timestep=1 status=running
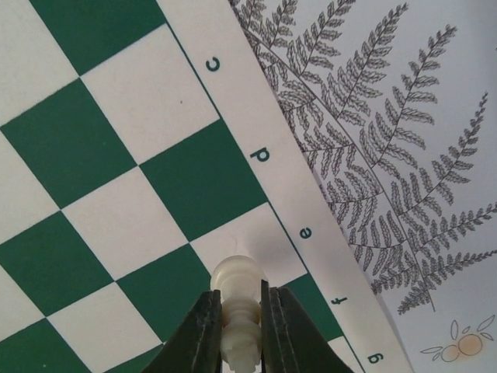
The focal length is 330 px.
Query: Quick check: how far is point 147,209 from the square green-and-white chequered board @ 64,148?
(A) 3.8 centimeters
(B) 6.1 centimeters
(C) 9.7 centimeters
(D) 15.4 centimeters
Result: A
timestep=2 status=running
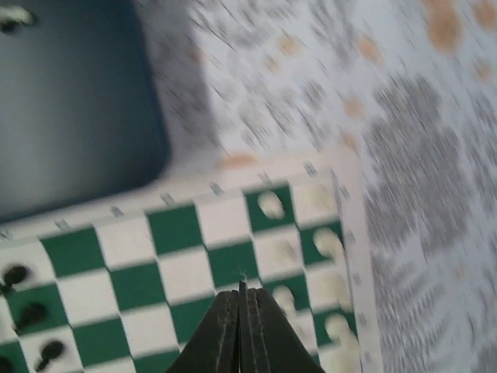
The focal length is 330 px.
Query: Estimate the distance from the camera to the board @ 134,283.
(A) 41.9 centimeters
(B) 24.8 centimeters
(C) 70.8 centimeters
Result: B
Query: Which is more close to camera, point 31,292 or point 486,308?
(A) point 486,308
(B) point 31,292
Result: B
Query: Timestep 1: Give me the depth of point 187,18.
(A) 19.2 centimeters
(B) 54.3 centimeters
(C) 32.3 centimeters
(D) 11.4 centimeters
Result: D
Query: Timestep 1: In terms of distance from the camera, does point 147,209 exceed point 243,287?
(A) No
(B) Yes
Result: B
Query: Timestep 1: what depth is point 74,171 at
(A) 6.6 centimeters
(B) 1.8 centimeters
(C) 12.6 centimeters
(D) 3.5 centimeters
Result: C
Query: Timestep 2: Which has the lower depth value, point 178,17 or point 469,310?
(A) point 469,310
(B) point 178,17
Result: B
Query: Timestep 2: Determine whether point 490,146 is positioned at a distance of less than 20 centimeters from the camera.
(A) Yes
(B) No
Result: B
